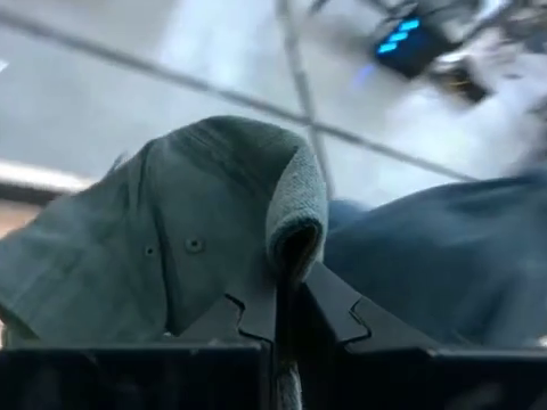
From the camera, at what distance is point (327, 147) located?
7.467 ft

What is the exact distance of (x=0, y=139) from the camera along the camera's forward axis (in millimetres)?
1207

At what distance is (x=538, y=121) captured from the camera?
496.2 cm

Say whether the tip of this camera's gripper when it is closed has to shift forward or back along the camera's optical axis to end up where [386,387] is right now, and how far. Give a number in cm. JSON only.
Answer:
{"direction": "back", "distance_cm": 6.8}

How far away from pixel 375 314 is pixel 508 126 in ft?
16.63

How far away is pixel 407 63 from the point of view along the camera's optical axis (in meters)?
3.32

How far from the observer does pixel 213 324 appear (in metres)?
0.06

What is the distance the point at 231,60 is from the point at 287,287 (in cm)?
230.8

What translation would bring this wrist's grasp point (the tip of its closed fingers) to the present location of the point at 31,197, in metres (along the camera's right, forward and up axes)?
(-0.245, 0.242, 0.027)

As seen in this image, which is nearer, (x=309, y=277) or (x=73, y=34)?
(x=309, y=277)

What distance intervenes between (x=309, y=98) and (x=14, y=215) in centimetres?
225.9

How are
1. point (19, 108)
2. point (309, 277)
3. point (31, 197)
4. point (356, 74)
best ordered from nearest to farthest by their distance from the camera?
point (309, 277) < point (31, 197) < point (19, 108) < point (356, 74)

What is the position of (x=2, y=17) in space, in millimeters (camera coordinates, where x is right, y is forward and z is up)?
(-1140, 1462, 791)

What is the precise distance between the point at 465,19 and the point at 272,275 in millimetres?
3828

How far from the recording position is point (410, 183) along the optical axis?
259.1 centimetres

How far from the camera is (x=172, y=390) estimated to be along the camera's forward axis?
1.36 inches

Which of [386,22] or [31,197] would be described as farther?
[386,22]

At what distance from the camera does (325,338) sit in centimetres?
6.3

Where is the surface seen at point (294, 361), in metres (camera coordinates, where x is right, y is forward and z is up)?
(0.005, 0.085, -0.036)

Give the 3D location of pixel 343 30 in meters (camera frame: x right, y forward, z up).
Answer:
(0.614, 3.322, 1.552)

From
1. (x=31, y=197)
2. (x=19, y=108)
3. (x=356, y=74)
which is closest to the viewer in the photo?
(x=31, y=197)

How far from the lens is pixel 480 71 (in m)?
3.88

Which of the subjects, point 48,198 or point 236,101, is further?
point 236,101

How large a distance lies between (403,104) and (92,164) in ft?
8.62

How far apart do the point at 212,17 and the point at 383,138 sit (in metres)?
1.42

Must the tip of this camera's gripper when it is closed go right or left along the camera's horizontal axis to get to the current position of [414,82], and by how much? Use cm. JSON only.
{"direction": "right", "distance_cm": 130.7}

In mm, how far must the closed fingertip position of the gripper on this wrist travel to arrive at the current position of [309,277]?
27
